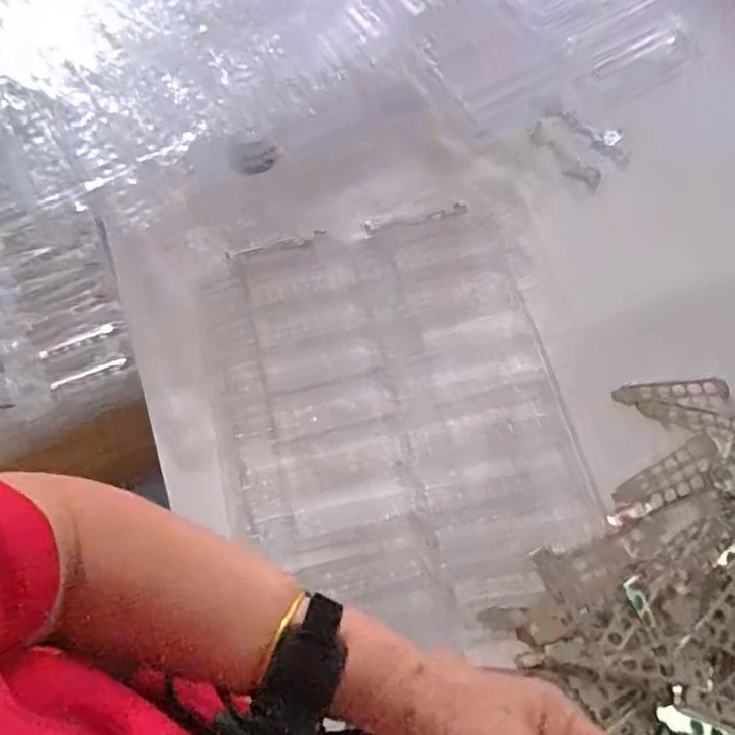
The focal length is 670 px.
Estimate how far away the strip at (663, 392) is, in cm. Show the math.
Edges: (611, 393), (729, 388)
Actual size ≈ 12.2 cm
Size in the image = √((729 - 611)² + (393 - 388)²) = 118 px
Distance = focal length × actual size / size in the image = 670 × 12.2 / 118 = 69.3 cm
